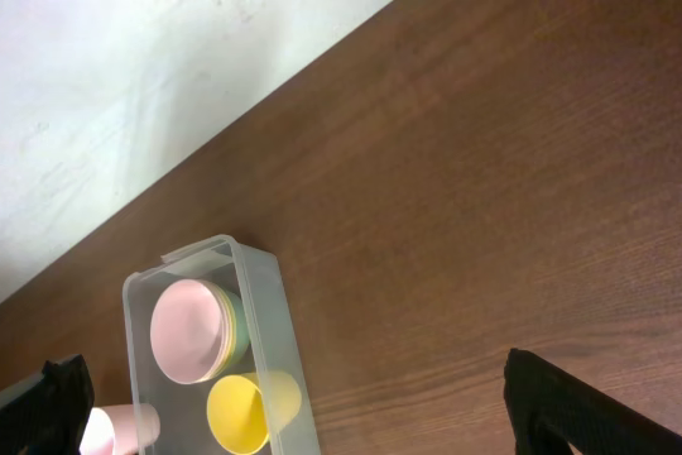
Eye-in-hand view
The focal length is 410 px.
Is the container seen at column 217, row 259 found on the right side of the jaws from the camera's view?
No.
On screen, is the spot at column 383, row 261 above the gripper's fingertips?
Yes.
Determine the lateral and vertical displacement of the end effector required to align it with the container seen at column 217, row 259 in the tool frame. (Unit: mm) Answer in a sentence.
To center the container seen at column 217, row 259 on the tool axis, the gripper moves 87 millimeters to the left and 169 millimeters down.
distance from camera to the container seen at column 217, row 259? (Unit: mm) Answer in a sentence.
The distance between the lens and the container seen at column 217, row 259 is 491 millimeters.
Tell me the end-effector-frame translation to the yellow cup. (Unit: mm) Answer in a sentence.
To bring the fingertips to the yellow cup, the gripper must move 53 millimeters to the left, 279 millimeters down and 220 millimeters forward.
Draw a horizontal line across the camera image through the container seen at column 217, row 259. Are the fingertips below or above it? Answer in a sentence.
In the camera image, the fingertips are below the container seen at column 217, row 259.
